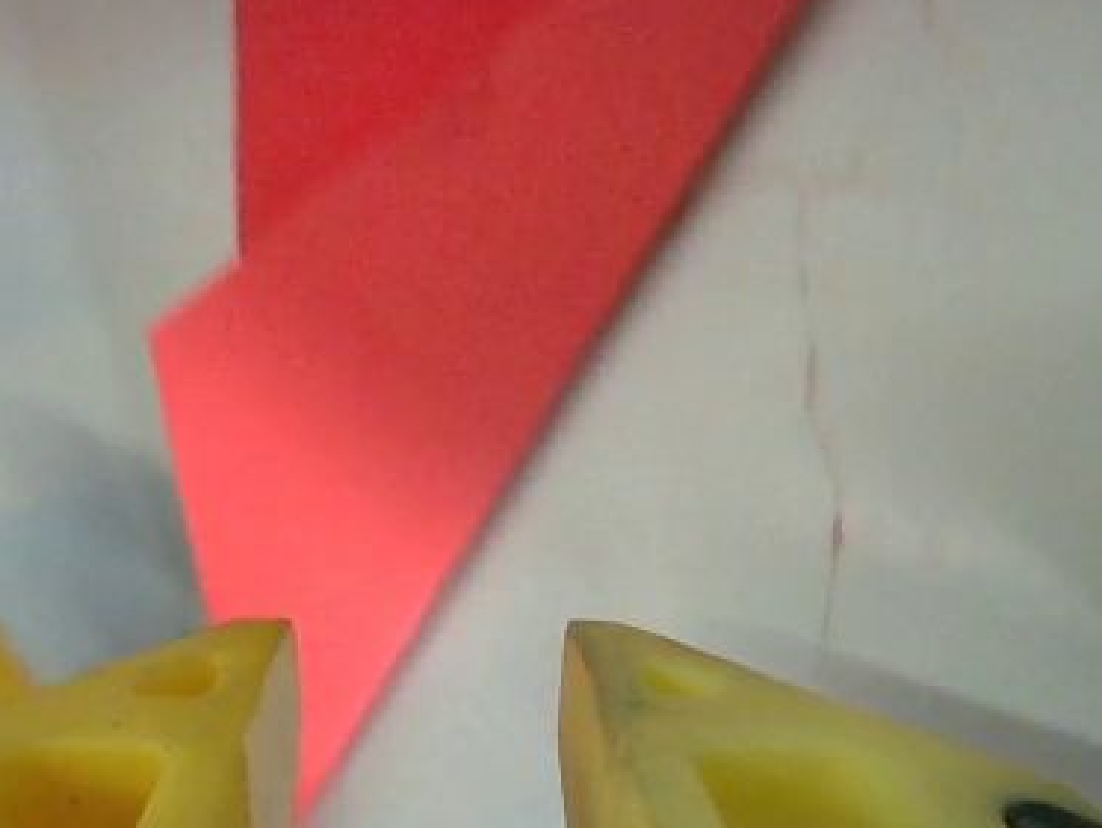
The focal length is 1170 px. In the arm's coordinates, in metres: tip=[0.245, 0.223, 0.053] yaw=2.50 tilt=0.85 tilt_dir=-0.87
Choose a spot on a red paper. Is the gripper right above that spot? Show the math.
Red paper: pixel (450, 143)
Where the gripper would land: (731, 507)
Offset right in the image: about -0.037 m
Offset up in the image: about 0.033 m
Image right, in the arm's axes = (cos(yaw), sin(yaw)) = (cos(2.50), sin(2.50)) = (-0.801, 0.598)
Image up, in the arm's axes = (-sin(yaw), cos(yaw)) = (-0.598, -0.801)
Move = offset right * image right + offset up * image up = -0.037 * (-0.801, 0.598) + 0.033 * (-0.598, -0.801) = (0.010, -0.049) m
Goal = tip + move = (0.245, 0.223) + (0.010, -0.049) = (0.255, 0.174) m
Length of the move = sqrt(0.010^2 + (-0.049)^2) = 0.050 m
Lined up (within 0.02 m)? 0.050 >= 0.02, so no
